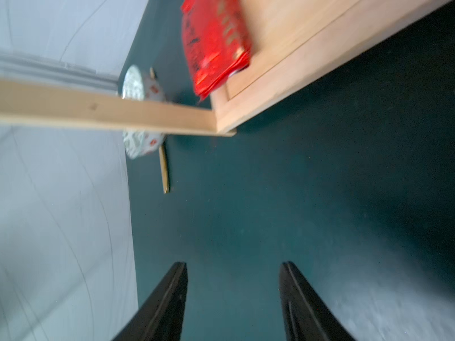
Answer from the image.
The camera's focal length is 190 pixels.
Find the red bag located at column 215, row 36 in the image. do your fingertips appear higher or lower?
lower
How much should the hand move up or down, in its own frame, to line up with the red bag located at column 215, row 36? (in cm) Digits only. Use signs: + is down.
-10.5
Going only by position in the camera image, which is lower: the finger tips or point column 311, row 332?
point column 311, row 332
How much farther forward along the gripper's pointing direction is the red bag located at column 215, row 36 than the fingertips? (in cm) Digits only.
10.2
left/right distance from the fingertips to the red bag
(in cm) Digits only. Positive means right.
-1.0
